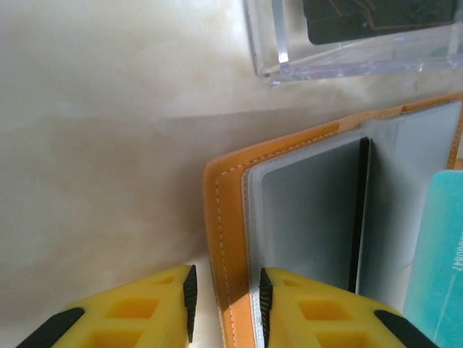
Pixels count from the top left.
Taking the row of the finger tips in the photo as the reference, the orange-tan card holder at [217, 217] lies above it.
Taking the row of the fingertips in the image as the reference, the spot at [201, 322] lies below it.
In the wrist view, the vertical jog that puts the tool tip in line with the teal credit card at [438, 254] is 0.8 centimeters up.
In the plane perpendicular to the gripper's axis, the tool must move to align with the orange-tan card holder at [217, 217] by 0.3 centimeters left and 2.5 centimeters up.
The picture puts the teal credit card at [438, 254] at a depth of 9.3 centimeters.
